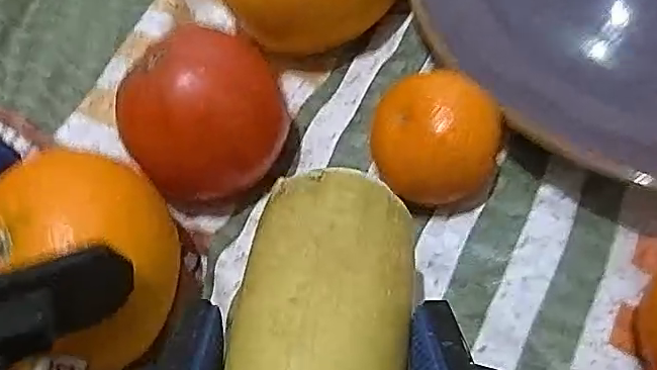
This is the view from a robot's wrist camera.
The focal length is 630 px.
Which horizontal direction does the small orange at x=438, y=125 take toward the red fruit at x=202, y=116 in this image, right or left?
left
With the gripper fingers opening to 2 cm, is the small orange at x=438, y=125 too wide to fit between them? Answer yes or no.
Yes.
